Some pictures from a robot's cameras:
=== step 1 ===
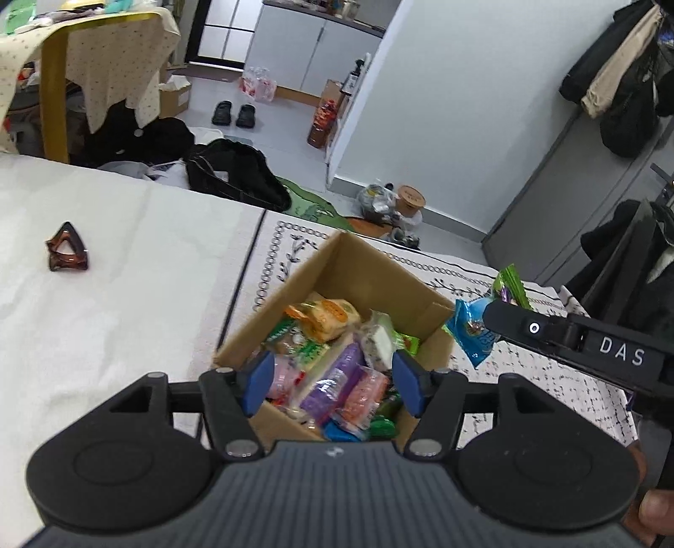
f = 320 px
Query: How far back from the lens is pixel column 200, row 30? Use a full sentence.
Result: From where the picture was taken, pixel column 200, row 30 is about 78.8 inches away.
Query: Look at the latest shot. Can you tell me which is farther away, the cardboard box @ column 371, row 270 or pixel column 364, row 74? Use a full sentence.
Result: Between the cardboard box @ column 371, row 270 and pixel column 364, row 74, the object deeper in the scene is pixel column 364, row 74.
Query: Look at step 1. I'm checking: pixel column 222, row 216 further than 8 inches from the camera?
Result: yes
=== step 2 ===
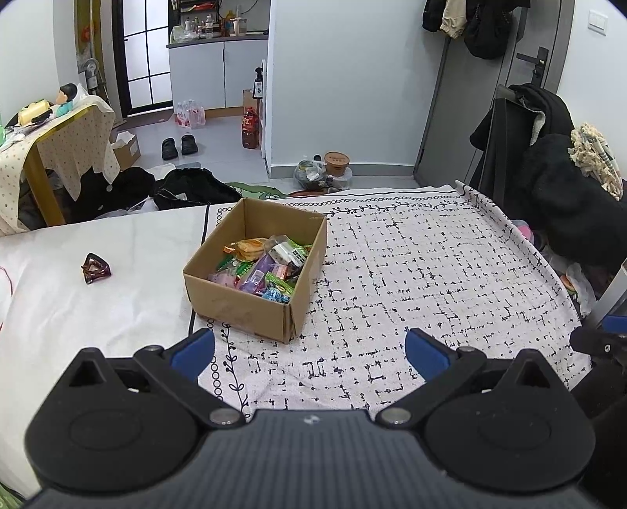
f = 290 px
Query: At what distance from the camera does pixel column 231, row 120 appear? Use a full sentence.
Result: The camera is separated from pixel column 231, row 120 by 89.5 inches.
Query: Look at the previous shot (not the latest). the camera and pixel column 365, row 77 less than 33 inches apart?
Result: no
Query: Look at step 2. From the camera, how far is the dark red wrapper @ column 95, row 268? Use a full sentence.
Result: The camera is separated from the dark red wrapper @ column 95, row 268 by 18.5 inches.
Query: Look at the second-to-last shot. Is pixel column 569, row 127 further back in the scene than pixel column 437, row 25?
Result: yes
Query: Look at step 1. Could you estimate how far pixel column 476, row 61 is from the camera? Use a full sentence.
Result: The distance from the camera to pixel column 476, row 61 is 37.7 inches.
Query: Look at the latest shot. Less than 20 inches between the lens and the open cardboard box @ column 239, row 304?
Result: yes
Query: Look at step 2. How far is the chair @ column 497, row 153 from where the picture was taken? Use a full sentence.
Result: The chair @ column 497, row 153 lies at roughly 23.3 inches from the camera.
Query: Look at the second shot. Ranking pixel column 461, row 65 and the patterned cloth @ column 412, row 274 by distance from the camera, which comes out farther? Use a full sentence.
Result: As for pixel column 461, row 65 and the patterned cloth @ column 412, row 274, the farther away is pixel column 461, row 65.
